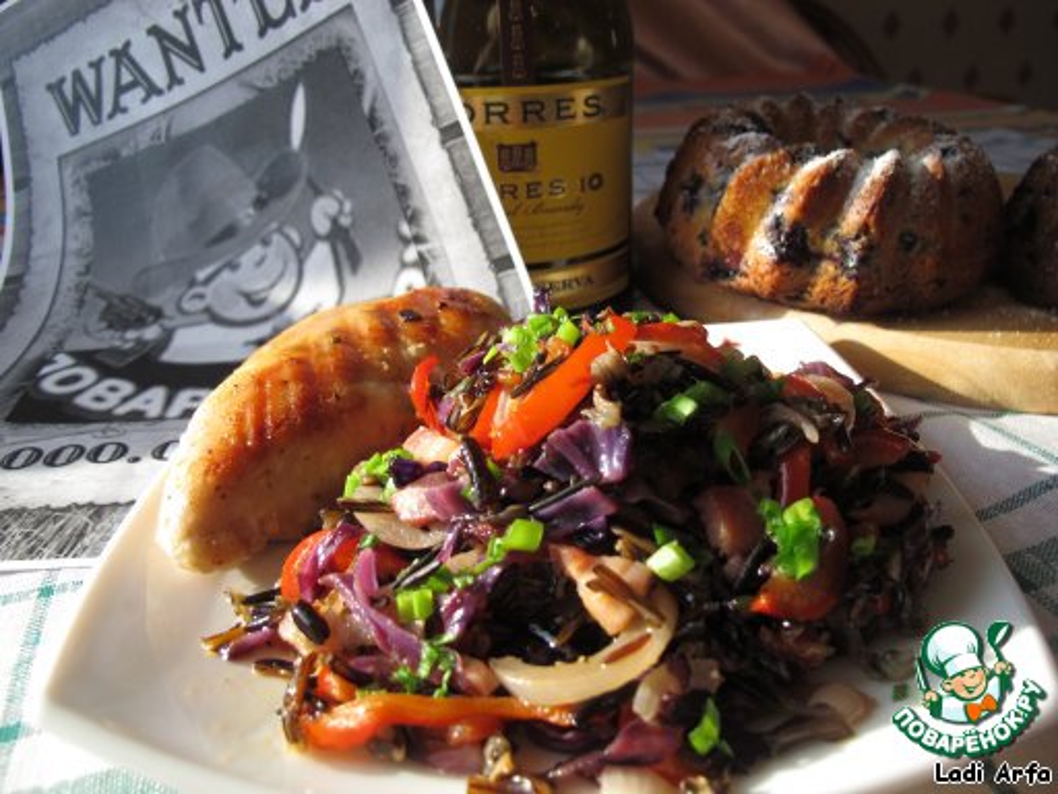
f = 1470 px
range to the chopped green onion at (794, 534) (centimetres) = 44.6
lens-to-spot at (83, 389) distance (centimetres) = 70.9
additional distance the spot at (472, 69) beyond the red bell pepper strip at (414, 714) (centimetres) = 27.0
